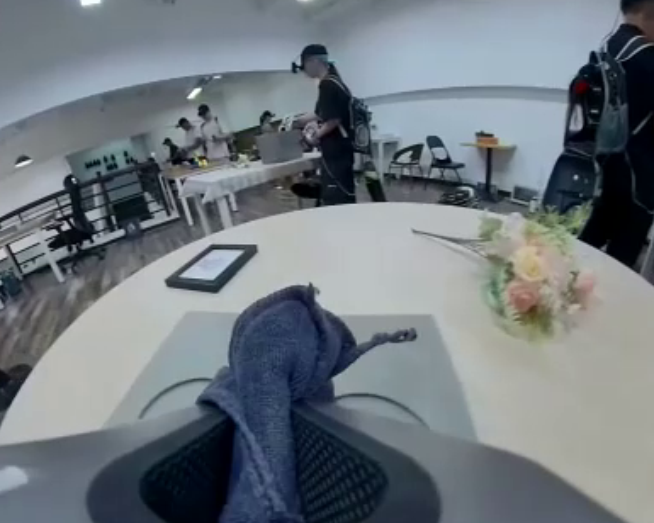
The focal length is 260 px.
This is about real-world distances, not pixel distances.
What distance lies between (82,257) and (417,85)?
5494 mm

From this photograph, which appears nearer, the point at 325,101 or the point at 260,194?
the point at 325,101

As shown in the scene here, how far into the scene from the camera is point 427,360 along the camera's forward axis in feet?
0.601

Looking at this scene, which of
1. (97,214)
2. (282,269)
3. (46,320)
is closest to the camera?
(282,269)

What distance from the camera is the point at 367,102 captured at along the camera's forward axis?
4397 millimetres

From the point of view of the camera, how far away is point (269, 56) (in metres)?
3.682

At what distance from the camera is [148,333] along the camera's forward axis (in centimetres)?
28.4

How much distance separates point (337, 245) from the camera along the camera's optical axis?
49.8cm

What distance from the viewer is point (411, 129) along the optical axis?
13.397 feet

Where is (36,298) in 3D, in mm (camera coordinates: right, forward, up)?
(-3103, 1659, -377)

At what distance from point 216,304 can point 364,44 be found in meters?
5.097

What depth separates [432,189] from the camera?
12.541 ft

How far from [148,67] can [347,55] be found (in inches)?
130.87

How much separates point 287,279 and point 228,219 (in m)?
1.514

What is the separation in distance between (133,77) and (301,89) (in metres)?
3.601

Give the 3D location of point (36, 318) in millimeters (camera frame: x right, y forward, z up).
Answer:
(-2624, 1382, -516)

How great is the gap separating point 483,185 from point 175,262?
417.6 centimetres

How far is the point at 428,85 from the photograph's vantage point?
3515 millimetres

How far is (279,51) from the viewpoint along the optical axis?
3.764 m

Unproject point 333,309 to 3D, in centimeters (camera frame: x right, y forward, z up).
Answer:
(1.0, 32.6, -6.1)

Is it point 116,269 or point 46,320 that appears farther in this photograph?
point 116,269

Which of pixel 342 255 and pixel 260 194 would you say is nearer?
pixel 342 255

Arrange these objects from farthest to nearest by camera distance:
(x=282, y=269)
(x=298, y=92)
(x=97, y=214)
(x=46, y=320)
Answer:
(x=298, y=92), (x=97, y=214), (x=46, y=320), (x=282, y=269)
